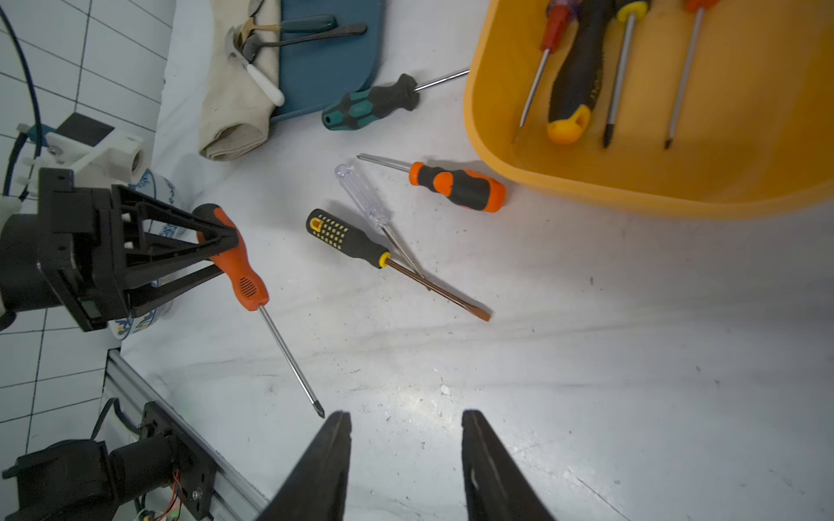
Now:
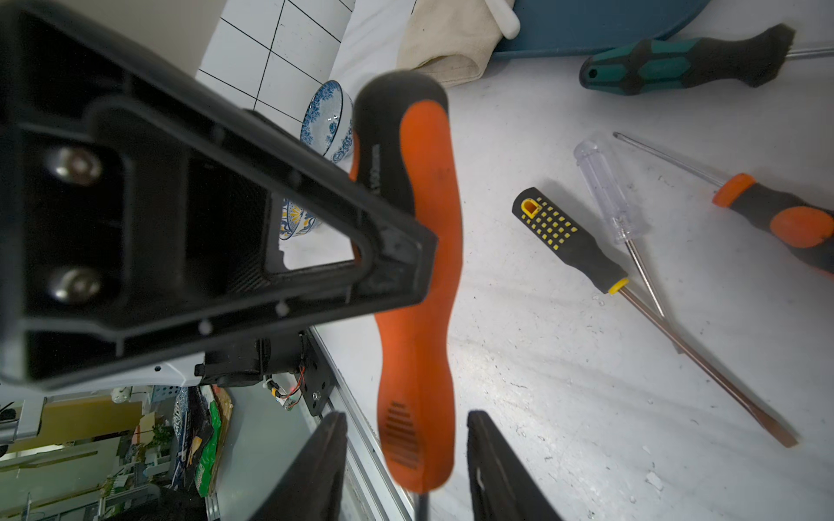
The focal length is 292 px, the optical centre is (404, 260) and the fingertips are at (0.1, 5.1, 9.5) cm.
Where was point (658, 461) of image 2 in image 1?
[443, 374]
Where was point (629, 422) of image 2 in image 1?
[422, 356]
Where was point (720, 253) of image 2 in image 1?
[428, 215]
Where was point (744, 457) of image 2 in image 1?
[477, 342]
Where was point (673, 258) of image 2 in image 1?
[410, 228]
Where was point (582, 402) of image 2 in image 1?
[394, 358]
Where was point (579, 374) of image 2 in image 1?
[387, 338]
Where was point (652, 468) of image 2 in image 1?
[442, 382]
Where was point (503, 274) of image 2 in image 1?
[323, 285]
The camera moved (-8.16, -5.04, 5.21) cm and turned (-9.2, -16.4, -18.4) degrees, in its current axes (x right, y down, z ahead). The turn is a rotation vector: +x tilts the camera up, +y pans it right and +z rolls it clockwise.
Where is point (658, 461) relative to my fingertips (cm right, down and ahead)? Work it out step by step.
Same point in image 1: (443, 374)
Lens distortion: small
Without the rotation = (443, 374) rotated by (9.2, 16.4, 18.4) degrees = (496, 348)
Shift in x = 496 - 658 = -162 px
Pixels from centre = 496 - 404 = 92 px
Depth = (focal length · move right - pixels from centre · move ahead) / shift = (292 · (-8.16) - 92 · 5.21) / (-162) = (-2382.72 - 479.32) / (-162) = -2862.04 / (-162) = 17.7 cm
Right of the camera ≈ 15.5 cm
Down from the camera ≈ 11.4 cm
From the fingertips = (right, down, depth) - fingertips = (15.5, 11.4, 17.7) - (0.1, 5.1, 9.5) = (15.4, 6.3, 8.2) cm
Would the fingertips close on that exact spot? no
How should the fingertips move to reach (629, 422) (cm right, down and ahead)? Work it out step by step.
Same point in image 1: (422, 356)
Lens distortion: small
Without the rotation = (422, 356) rotated by (9.2, 16.4, 18.4) degrees = (481, 324)
Shift in x = 481 - 629 = -148 px
Pixels from centre = 481 - 404 = 77 px
Depth = (focal length · move right - pixels from centre · move ahead) / shift = (292 · (-8.16) - 77 · 5.21) / (-148) = (-2382.72 - 401.17) / (-148) = -2783.89 / (-148) = 18.8 cm
Right of the camera ≈ 14.5 cm
Down from the camera ≈ 9.7 cm
From the fingertips = (right, down, depth) - fingertips = (14.5, 9.7, 18.8) - (0.1, 5.1, 9.5) = (14.4, 4.6, 9.3) cm
Would the fingertips close on that exact spot? no
